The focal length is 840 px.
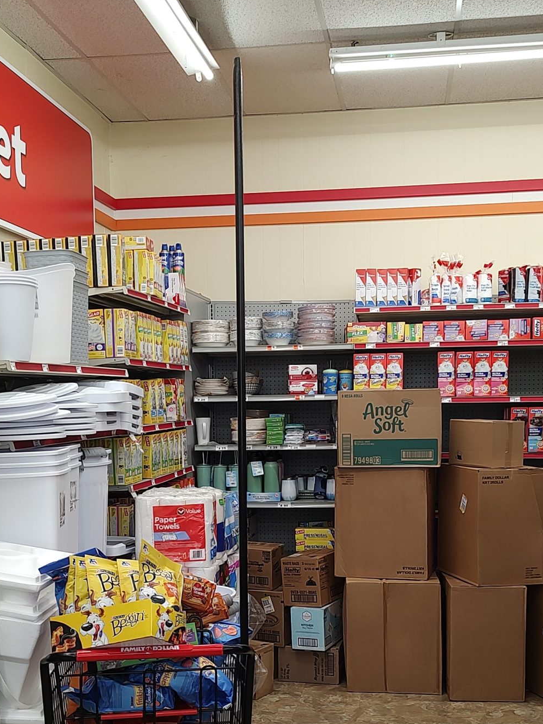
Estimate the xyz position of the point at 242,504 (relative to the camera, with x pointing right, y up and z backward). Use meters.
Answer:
(-0.08, -0.38, -2.18)

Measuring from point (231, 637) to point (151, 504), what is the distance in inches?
53.0

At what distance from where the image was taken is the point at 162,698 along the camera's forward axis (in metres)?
2.00

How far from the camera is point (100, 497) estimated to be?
3.24m

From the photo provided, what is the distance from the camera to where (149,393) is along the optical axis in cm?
439

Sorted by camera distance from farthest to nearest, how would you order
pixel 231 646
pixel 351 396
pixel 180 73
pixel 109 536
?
pixel 180 73, pixel 351 396, pixel 109 536, pixel 231 646

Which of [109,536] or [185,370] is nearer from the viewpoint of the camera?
[109,536]

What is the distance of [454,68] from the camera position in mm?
5422

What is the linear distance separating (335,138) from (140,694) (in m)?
4.91

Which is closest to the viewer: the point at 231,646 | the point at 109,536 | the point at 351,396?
the point at 231,646

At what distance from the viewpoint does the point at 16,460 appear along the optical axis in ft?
8.78

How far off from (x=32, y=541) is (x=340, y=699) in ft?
7.42

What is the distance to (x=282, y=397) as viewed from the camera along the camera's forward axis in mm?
5448

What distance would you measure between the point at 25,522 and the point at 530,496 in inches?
103

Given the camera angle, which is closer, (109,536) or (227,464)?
(109,536)

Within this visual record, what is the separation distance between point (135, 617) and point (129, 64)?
4.02 meters

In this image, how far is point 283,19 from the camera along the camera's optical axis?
487 centimetres

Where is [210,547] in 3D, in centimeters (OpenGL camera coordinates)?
(-26, -80, -356)

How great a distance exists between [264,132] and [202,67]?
4.77ft

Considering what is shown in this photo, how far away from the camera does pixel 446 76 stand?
18.2ft

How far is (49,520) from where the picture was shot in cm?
267

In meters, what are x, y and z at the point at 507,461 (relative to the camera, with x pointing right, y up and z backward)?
(1.20, -0.52, -4.29)

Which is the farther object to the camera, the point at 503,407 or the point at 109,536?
the point at 503,407
